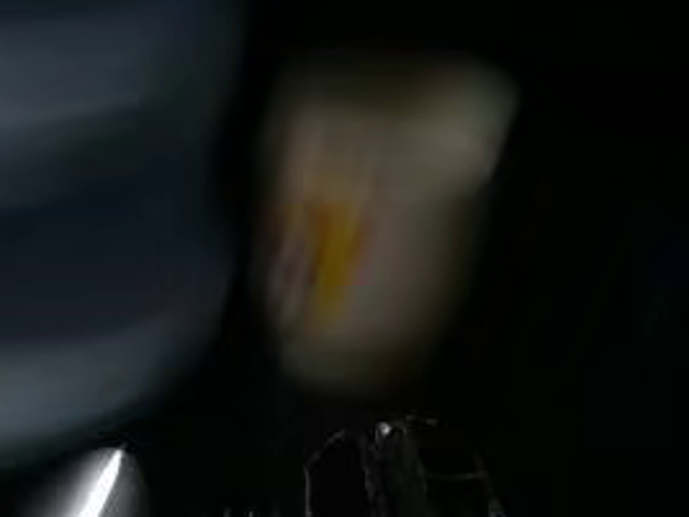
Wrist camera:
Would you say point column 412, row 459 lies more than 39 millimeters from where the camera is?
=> Yes.
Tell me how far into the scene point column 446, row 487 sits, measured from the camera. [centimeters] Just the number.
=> 8.9
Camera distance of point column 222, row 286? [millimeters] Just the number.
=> 369
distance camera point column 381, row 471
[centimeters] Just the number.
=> 9.4
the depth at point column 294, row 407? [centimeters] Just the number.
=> 34.3
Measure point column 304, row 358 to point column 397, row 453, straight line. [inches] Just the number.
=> 10.9
